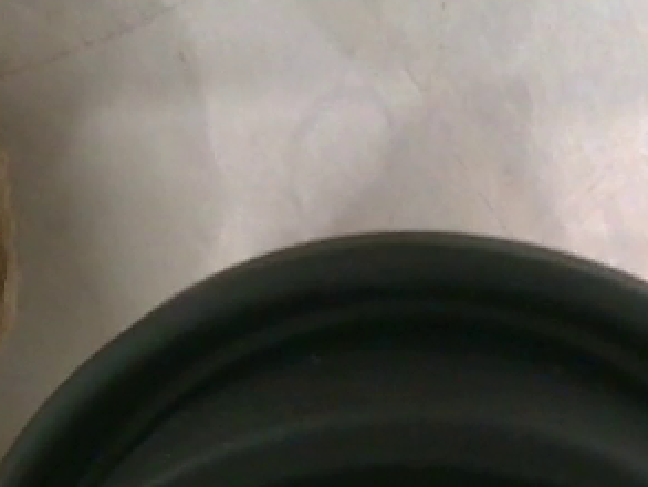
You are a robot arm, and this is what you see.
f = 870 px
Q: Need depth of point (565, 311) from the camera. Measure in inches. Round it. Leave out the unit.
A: 3
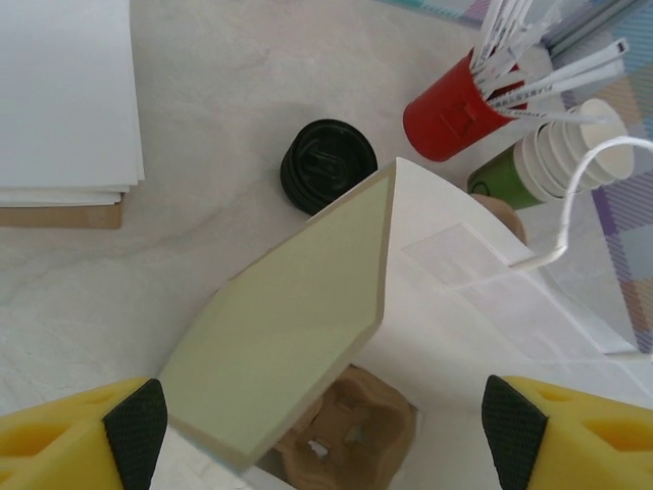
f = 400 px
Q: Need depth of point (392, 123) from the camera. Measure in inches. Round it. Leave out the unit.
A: 20
